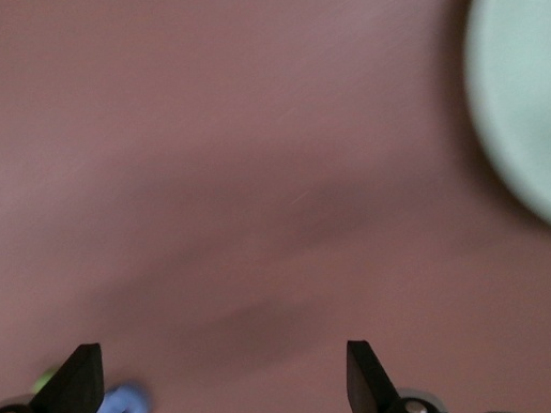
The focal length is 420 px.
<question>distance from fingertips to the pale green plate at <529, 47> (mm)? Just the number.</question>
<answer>199</answer>
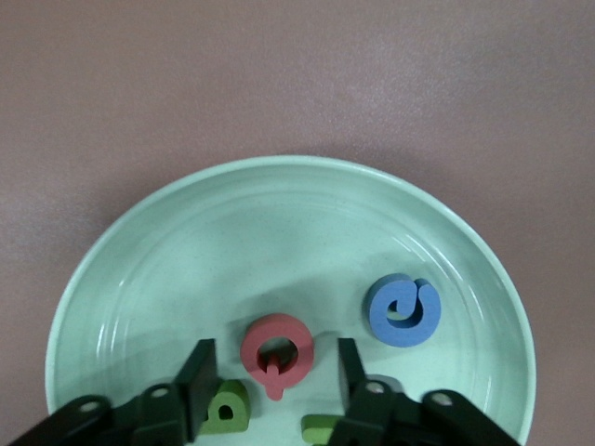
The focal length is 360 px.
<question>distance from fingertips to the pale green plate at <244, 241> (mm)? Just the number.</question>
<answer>55</answer>
